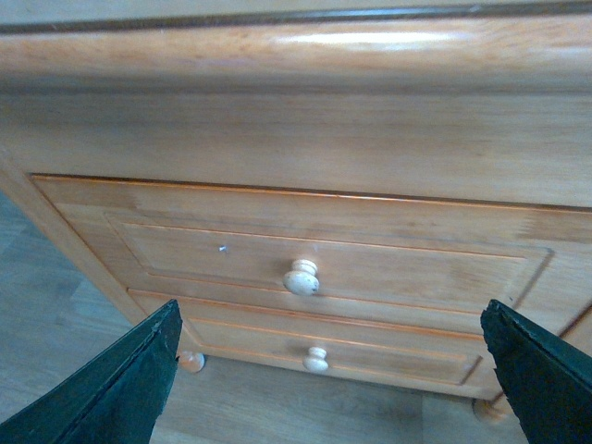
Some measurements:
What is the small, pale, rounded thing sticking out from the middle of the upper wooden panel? It is a knob for pulling the furniture's front open.
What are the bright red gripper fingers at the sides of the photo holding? Nothing, and the fingers are black, not red.
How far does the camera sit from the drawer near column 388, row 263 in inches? 9.4
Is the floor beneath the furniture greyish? Yes, it's greyish.
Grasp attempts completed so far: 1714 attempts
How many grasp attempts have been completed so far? 1714 attempts
